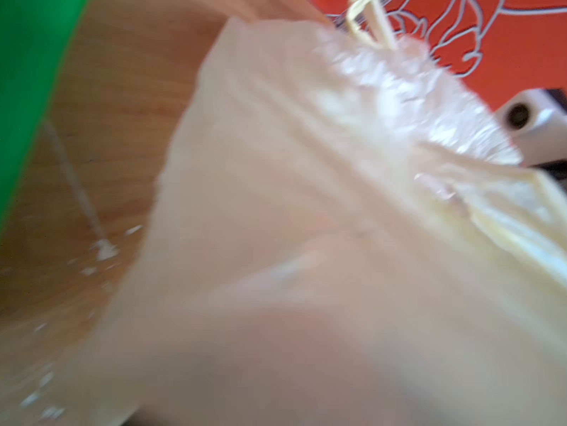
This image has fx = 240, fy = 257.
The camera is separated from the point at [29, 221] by 14.5 cm.
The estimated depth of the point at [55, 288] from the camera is 14.8 cm.
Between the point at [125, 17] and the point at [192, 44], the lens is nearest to the point at [125, 17].
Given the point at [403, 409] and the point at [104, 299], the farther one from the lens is the point at [104, 299].
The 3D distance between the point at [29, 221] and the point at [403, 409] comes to 20.1 cm.
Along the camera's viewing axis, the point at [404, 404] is 6.6 cm out.
